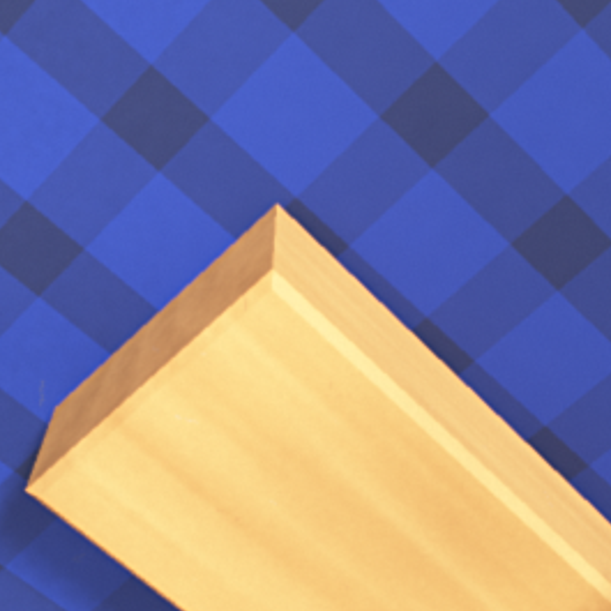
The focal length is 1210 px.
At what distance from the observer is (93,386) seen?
143 mm

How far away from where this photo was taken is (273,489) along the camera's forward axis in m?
0.132

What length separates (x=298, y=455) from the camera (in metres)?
0.130

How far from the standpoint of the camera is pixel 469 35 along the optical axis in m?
0.131

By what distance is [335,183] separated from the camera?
139mm

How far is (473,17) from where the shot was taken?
0.428 feet

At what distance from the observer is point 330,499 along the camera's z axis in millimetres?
133

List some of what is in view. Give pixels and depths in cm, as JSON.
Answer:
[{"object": "block", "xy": [397, 559], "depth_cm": 13.6}]
